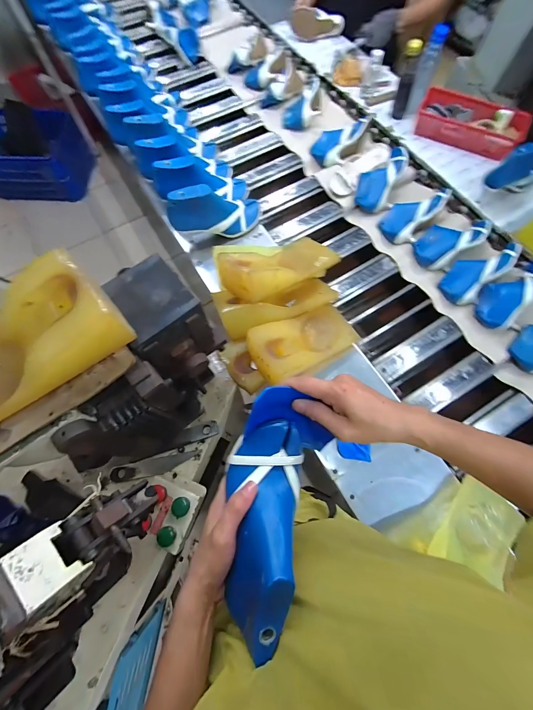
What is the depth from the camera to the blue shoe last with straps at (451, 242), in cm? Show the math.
Edges: (421, 267), (488, 222)
Physical size across the line of sight ≈ 23.9 cm
Apparent size = √((488 - 421)² + (267 - 222)²) = 81 px
Focal length ≈ 290 px
Distance from the camera = focal length × physical size / apparent size = 290 × 23.9 / 81 = 85.6 cm
